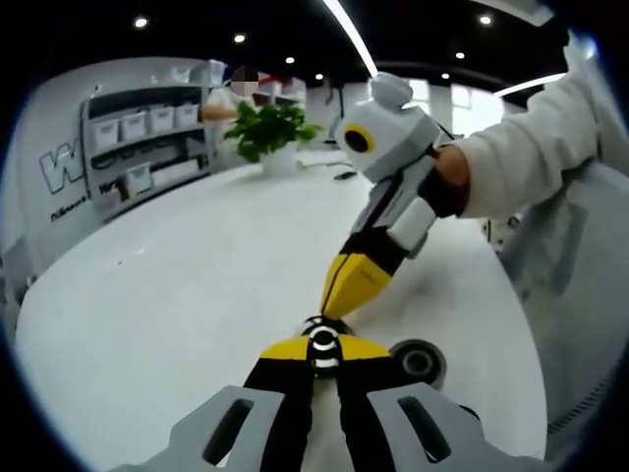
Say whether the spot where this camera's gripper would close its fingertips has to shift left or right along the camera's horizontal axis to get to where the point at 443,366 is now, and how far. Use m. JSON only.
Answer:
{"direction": "right", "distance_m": 0.071}

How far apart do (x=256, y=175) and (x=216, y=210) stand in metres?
0.436

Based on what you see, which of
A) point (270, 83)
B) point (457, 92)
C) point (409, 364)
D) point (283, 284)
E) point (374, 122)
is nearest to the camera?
point (409, 364)

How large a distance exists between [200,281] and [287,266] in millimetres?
107

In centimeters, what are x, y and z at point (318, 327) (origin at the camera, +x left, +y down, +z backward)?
(0.1, 5.5, -12.7)

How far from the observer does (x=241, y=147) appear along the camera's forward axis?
67.1 centimetres

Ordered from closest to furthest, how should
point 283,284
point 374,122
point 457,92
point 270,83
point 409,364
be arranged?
point 409,364 < point 374,122 < point 283,284 < point 270,83 < point 457,92

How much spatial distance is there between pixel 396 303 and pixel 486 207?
124 mm

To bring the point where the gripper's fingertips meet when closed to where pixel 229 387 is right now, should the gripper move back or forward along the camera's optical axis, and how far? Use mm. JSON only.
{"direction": "back", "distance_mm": 58}

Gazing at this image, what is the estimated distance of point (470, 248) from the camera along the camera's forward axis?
0.783 feet

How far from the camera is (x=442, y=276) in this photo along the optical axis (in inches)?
7.68

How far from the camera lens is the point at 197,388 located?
0.101m

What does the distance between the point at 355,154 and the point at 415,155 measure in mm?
53

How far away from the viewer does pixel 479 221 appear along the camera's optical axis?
0.312 m

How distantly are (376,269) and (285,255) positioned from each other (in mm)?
154

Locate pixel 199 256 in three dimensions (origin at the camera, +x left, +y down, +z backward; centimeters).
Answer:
(17.3, 2.0, -26.4)

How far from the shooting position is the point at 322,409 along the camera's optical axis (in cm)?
9.6

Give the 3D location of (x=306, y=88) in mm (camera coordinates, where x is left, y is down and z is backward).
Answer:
(349, -3823, -4222)

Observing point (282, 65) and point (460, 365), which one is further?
point (282, 65)

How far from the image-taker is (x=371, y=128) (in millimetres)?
137

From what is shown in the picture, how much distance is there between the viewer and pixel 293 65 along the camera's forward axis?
3.478 m

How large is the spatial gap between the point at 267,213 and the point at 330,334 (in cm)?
31.2

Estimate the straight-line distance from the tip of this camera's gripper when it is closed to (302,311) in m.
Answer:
0.060

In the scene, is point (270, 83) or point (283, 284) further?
point (270, 83)

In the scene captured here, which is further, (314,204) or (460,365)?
(314,204)

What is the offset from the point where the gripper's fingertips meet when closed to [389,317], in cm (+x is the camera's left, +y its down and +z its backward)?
(-5.4, 0.4, -4.3)

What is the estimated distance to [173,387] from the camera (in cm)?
9.7
